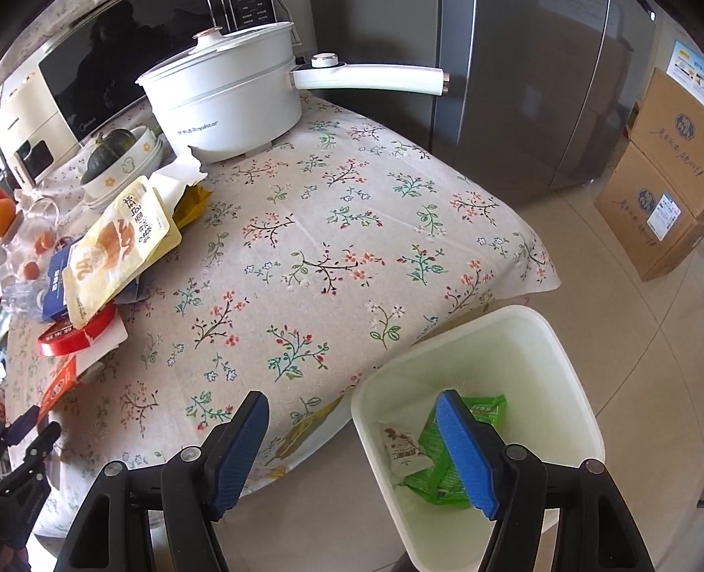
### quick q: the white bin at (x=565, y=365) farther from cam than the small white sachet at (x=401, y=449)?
Nope

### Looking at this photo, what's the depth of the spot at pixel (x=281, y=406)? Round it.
7 inches

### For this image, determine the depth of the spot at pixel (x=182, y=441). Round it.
7 inches

